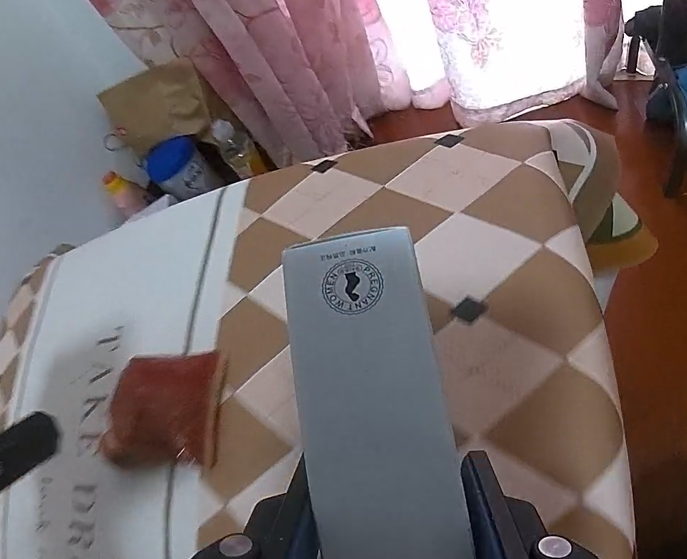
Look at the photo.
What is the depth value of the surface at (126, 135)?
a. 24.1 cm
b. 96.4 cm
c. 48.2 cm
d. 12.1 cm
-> b
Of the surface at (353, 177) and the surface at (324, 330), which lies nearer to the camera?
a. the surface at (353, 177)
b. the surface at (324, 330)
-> b
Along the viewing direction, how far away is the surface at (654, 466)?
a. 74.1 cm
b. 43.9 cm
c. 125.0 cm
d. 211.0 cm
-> b
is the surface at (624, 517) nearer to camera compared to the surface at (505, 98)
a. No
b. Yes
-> b
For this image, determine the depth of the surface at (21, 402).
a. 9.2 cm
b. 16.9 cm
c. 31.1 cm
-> c
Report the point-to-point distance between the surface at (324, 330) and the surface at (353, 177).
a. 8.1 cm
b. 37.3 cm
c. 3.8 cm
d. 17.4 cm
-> d
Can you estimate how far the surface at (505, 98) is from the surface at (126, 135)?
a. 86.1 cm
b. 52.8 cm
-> a
